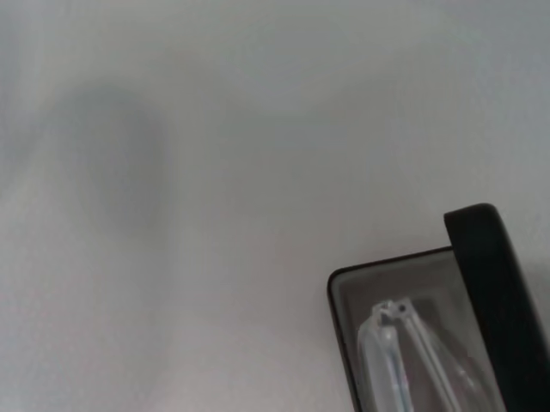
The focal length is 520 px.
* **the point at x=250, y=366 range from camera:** 24.1 cm
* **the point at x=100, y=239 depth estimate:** 26.6 cm
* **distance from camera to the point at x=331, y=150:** 27.5 cm
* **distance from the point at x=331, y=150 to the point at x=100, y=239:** 12.7 cm
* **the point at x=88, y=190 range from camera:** 27.5 cm
